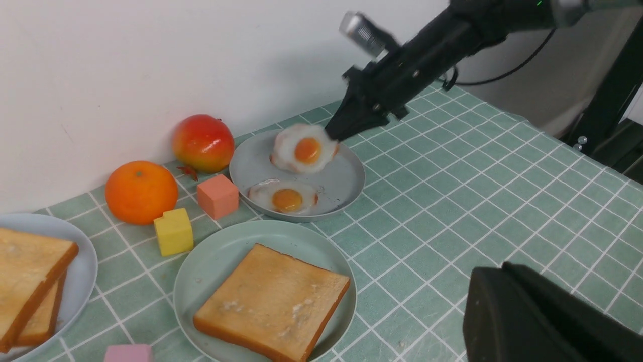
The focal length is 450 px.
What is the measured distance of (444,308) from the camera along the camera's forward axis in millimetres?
501

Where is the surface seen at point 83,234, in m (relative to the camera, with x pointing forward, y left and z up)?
(0.483, 0.255, -0.050)

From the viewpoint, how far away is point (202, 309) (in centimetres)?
42.9

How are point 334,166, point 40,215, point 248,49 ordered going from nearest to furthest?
point 40,215
point 248,49
point 334,166

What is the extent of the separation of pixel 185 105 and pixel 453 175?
0.405 m

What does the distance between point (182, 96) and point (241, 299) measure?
275 mm

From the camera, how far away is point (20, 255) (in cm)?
43.9

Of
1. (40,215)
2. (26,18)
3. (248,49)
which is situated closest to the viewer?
(26,18)

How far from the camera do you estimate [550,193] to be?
0.691m

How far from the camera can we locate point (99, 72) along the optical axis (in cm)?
48.1

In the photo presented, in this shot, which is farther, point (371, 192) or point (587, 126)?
point (587, 126)

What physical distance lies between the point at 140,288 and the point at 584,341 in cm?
45.6

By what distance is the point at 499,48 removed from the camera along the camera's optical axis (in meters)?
1.158

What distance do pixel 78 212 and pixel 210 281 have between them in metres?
0.189

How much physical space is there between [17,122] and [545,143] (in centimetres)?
78.0

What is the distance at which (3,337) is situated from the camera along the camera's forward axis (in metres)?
0.371

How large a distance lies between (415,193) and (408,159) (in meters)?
0.085

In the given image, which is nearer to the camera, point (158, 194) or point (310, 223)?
point (158, 194)

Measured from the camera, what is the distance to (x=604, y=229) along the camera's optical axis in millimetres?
642

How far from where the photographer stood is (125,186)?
0.495 m

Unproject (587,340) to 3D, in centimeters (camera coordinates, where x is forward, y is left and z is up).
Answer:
(8.4, -4.9, -2.8)

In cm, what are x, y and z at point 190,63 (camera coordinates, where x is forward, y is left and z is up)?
(55.0, 16.2, 14.9)

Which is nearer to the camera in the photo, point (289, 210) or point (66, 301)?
point (66, 301)
